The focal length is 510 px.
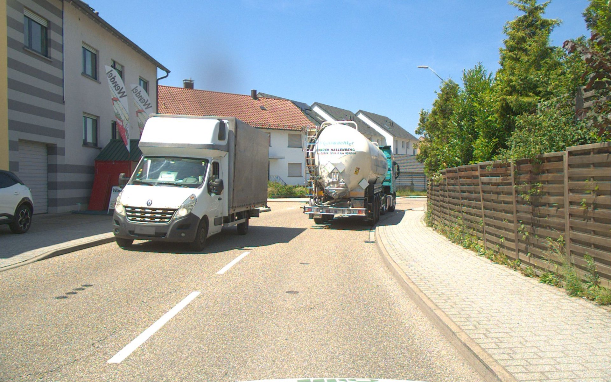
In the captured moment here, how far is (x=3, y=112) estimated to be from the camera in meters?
15.7

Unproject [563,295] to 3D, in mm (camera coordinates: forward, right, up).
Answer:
(6673, 3288, -1327)

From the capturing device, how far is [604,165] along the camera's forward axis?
6.25 meters

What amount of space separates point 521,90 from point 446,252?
13.7ft

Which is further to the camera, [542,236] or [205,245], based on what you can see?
[205,245]

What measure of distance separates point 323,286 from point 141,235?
207 inches

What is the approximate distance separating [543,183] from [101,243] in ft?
30.9

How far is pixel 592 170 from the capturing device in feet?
21.2

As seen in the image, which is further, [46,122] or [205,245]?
[46,122]

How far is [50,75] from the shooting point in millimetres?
18424

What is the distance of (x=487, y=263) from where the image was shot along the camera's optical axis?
945cm

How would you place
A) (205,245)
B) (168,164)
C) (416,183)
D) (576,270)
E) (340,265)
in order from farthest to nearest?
(416,183), (168,164), (205,245), (340,265), (576,270)

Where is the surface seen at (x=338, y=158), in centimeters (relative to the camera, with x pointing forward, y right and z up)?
(1852, 102, 100)

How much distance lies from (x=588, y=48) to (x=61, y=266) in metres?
8.60

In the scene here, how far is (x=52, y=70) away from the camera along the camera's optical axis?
18592 millimetres

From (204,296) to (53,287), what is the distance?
228 centimetres

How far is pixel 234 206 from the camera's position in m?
13.8

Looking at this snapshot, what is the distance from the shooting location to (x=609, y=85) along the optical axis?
5.89m

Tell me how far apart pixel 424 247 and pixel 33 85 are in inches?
548

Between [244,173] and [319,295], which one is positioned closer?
[319,295]

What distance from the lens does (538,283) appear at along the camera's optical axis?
24.5 ft

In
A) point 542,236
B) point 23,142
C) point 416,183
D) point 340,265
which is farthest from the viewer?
point 416,183

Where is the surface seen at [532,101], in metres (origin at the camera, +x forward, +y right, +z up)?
(11.52, 4.97, 1.85)
